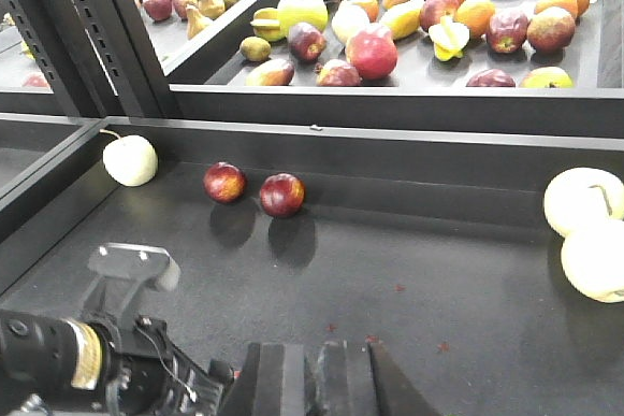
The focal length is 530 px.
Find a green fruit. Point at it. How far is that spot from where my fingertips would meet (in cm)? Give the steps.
Where the fingertips would meet: pixel (312, 370), depth ≈ 12.0 cm
Green fruit: pixel (256, 48), depth ≈ 117.3 cm
Ahead = object depth − fingertip depth = 117.3 − 12.0 = 105.3 cm
Right of the fingertips ≈ -12.4 cm
Down from the fingertips ≈ -44.9 cm
Total distance = √(ahead² + right² + down²) = √(105.3² + (-12.4)² + (-44.9)²) = 115.1 cm
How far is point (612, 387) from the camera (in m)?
0.480
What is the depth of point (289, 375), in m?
0.098
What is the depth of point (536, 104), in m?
0.740
